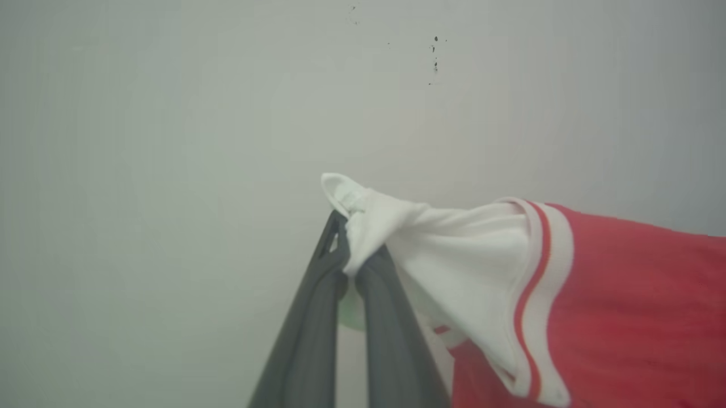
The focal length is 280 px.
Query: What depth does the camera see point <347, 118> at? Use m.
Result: about 0.371 meters
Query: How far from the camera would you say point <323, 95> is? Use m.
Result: about 0.363 meters
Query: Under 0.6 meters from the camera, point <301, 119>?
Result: yes
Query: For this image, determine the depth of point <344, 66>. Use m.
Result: about 0.364 meters
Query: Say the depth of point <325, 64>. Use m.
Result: about 0.363 meters
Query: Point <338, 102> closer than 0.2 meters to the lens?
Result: no
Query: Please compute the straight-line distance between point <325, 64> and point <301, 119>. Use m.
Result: about 0.078 meters
